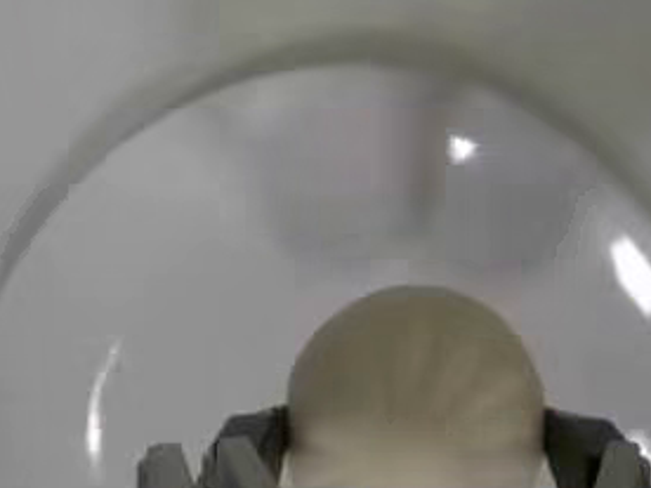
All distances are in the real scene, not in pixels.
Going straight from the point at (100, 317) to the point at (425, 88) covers 16.8 cm.
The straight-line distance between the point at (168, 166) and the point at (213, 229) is 3.2 cm.
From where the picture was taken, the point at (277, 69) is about 34.4 cm away.
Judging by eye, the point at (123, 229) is 32.8 cm from the camera.
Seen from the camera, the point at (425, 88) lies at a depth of 33.8 cm.
